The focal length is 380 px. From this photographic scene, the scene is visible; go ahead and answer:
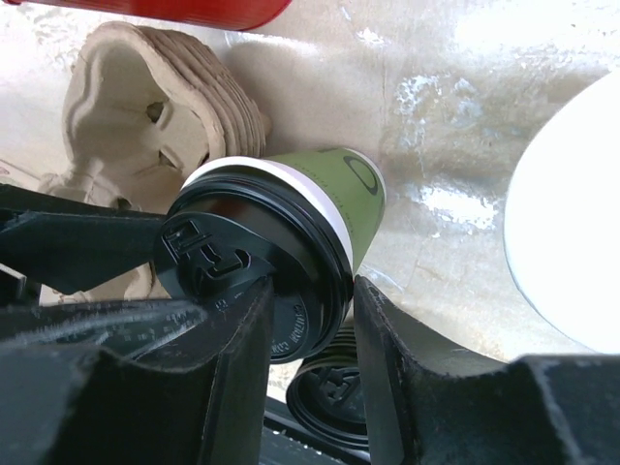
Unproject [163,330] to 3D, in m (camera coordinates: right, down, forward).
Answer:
(-0.062, 0.037, 0.151)

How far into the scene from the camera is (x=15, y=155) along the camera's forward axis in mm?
410

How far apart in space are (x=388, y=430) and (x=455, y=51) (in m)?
0.191

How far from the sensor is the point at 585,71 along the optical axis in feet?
0.581

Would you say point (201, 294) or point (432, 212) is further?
point (432, 212)

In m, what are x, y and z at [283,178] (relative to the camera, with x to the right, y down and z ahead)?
(-0.013, -0.022, 0.143)

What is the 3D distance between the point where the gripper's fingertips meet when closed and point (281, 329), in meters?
0.024

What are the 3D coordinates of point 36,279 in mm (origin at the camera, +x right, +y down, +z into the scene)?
(-133, 19, 179)

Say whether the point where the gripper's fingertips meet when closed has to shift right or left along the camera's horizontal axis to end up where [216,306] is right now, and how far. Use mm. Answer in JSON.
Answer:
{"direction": "left", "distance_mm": 42}

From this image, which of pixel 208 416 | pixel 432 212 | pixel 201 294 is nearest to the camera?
pixel 208 416

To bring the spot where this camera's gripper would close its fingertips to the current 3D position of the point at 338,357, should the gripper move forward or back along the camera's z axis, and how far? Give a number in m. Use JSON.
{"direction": "forward", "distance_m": 0.093}

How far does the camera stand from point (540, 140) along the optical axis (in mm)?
103

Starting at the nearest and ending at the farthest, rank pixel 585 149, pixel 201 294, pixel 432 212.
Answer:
pixel 585 149 → pixel 201 294 → pixel 432 212

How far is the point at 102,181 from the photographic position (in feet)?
0.760

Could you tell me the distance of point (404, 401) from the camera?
0.207ft

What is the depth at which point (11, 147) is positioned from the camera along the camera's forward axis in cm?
40.8

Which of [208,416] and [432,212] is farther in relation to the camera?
[432,212]

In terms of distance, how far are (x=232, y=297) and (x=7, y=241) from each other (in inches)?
3.83

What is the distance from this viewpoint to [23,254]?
0.164m

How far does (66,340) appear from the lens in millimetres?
129

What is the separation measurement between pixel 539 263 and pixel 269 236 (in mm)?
86

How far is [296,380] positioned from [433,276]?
11.6 cm

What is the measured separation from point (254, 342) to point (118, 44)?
17.9 cm

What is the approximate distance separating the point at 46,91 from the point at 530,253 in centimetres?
41.9

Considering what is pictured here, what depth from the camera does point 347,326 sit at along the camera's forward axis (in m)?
0.276

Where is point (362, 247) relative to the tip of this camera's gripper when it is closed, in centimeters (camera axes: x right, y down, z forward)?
(2.2, -1.4, 2.4)

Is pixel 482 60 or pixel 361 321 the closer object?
pixel 361 321
